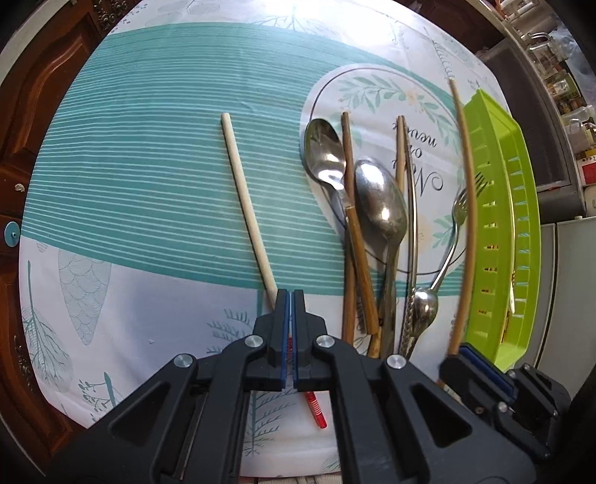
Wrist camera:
What's the distance to the spot at x=463, y=178 from the camera position, in inches? Answer in a sentence.
I'd say 7.0 inches.

What's the distance to the spot at x=121, y=157 from the camera position, in inches? Answer in a sentence.
I'd say 4.8 inches.

What's the distance to the spot at x=327, y=289 from the camera position, in inches? Answer in a sentence.
I'd say 5.6 inches.

What's the distance to the spot at x=384, y=138 from the camera position, in inches? Answer in a sentence.
I'd say 6.3 inches.

